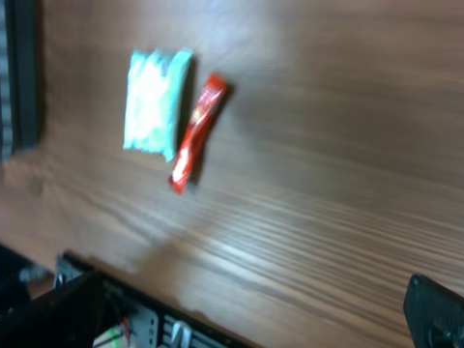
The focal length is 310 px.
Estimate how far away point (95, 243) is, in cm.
52.3
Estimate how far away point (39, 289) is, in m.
1.074
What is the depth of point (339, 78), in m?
0.309
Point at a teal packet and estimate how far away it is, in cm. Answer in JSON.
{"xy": [159, 68], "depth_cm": 37.1}
